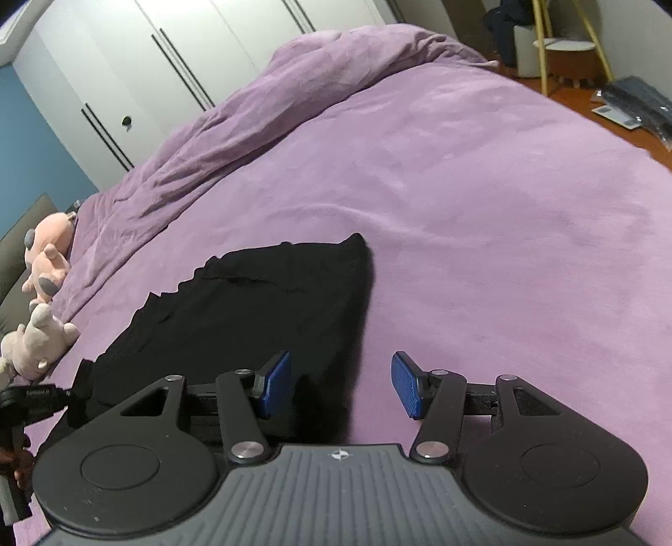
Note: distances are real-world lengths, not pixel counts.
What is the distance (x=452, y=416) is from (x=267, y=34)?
209.8 cm

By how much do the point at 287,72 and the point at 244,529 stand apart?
0.818 meters

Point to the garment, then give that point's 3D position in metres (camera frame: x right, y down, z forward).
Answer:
(261, 311), at (-0.066, 0.022, 0.253)

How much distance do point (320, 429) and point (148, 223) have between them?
2.585ft

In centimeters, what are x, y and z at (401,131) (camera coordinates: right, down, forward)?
(7.8, -19.9, 36.8)

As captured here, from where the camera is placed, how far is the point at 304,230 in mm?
311

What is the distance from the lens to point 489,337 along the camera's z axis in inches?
6.01

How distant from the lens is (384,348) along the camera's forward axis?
182 mm

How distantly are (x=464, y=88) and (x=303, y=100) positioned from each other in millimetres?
385

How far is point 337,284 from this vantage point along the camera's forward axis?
0.746 feet

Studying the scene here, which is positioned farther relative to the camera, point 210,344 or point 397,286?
point 210,344

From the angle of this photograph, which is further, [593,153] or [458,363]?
[593,153]

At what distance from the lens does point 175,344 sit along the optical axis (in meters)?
0.293

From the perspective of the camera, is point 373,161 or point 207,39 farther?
point 207,39

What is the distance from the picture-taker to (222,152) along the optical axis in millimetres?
667

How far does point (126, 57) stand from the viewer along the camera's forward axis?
50.35 inches

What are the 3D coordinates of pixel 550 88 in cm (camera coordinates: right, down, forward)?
(122.0, -113.8, 124.3)

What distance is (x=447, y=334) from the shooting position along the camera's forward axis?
0.167 m
